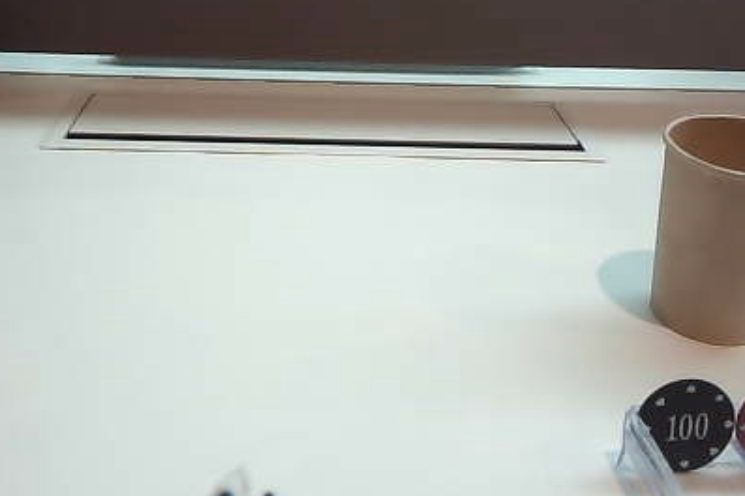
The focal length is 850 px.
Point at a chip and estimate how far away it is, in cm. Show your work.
Pixel: (687, 414)
Endpoints: (655, 442), (728, 399)
Span in pixels = √((728 - 655)² + (442 - 399)²) = 85 px
Actual span ≈ 3.1 cm
Distance from the camera = focal length × actual span / span in pixels = 850 × 3.1 / 85 = 31.0 cm
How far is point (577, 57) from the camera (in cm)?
70.1
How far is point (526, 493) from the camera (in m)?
0.317
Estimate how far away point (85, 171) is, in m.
0.548
